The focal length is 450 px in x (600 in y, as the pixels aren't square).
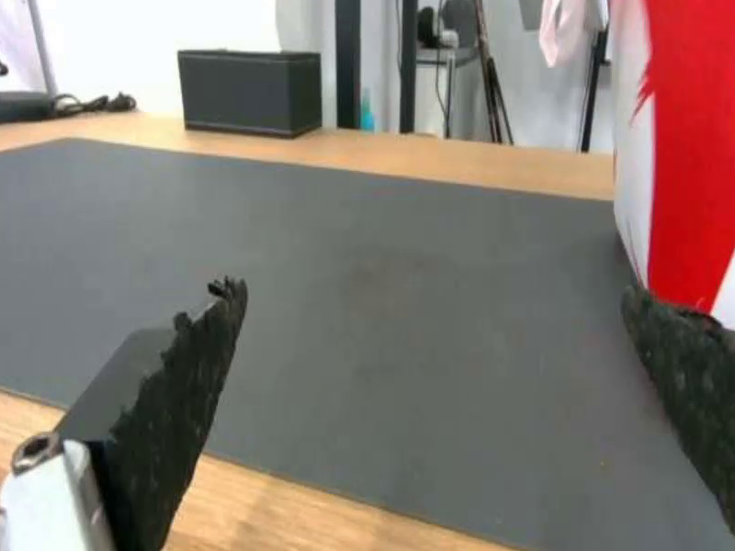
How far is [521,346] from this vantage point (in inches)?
11.48

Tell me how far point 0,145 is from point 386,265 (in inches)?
25.19

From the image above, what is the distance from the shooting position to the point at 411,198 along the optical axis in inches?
20.46

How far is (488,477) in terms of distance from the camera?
0.682 feet

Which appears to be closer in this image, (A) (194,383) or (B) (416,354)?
(A) (194,383)

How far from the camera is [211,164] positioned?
619 mm

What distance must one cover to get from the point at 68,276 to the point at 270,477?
0.836ft

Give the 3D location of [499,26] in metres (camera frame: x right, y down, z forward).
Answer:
(0.823, -1.163, 2.781)

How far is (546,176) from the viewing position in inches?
23.87

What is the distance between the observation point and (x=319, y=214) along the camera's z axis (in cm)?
47.9

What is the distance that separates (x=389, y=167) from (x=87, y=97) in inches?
29.87

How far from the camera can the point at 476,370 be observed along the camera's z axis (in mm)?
272

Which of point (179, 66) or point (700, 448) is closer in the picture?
point (700, 448)

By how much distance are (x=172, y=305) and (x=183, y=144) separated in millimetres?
451

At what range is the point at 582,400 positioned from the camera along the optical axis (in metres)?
0.249

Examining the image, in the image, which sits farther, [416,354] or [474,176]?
[474,176]

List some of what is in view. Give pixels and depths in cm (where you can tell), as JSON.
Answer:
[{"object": "black tissue box", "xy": [247, 79], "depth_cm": 73.4}, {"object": "bag", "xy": [724, 148]}]

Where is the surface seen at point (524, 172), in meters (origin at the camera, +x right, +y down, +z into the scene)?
(0.221, -0.108, 0.621)
